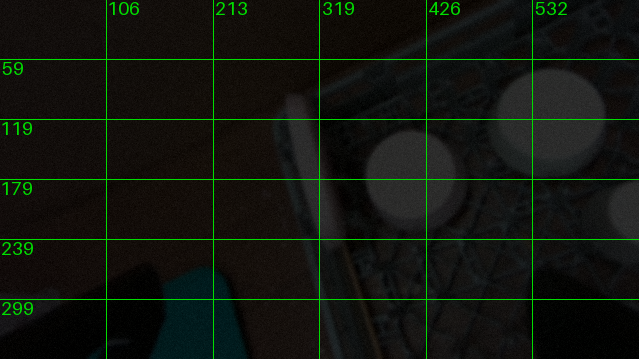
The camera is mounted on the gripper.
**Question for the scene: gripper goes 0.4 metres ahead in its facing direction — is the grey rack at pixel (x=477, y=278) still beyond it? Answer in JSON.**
{"answer": false}

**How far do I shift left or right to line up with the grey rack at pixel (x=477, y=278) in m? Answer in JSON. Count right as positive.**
{"right_m": 0.150}

